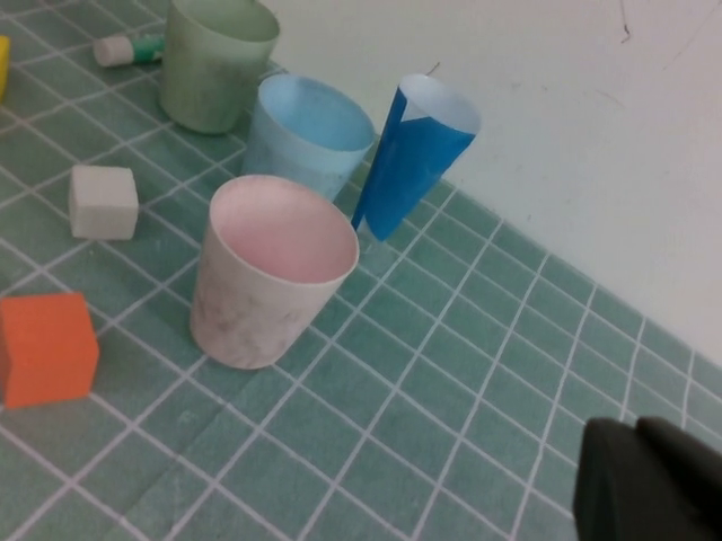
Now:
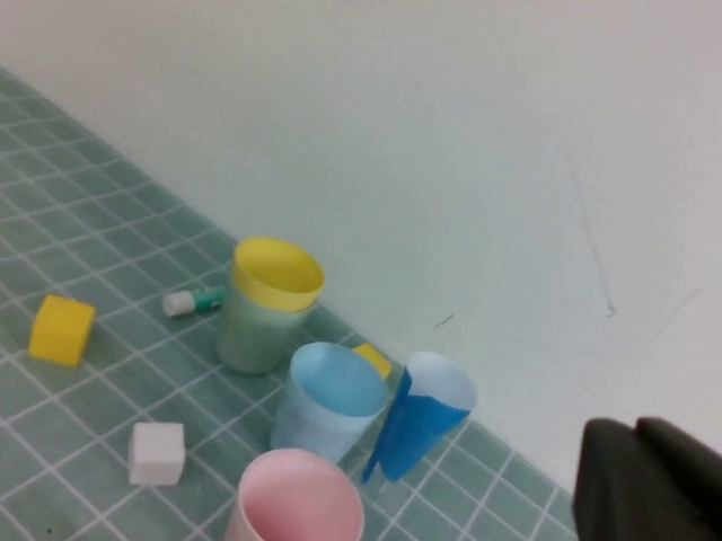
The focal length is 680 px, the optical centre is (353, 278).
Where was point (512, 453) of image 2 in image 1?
[501, 222]
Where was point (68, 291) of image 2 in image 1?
out of view
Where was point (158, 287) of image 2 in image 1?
[87, 37]
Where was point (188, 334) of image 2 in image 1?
[129, 87]
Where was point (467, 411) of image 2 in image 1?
[471, 136]
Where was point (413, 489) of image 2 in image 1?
[400, 253]
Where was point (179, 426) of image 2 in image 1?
[128, 171]
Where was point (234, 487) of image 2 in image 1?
[200, 243]
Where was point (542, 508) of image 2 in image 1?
[534, 272]
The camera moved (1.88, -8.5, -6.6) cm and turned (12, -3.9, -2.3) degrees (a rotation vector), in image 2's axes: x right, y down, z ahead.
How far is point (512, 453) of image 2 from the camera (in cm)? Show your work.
Same point in image 1: (501, 222)
Lens distortion: small
Without the rotation = (501, 222) rotated by (-12, 3.9, 2.3) degrees = (551, 372)
Shift in y = 372 - 453 = -81 px
Pixels from centre = 372 - 278 = 94 px
Depth = (focal length · move down - pixels from centre · move ahead) / shift = (680 · (-8.5) - 94 · (-6.6)) / (-81) = (-5780 - (-620.4)) / (-81) = -5159.6 / (-81) = 63.7 cm
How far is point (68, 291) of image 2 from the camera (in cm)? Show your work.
Same point in image 1: out of view, so can't triangulate
Estimated depth ≈ 57.5 cm
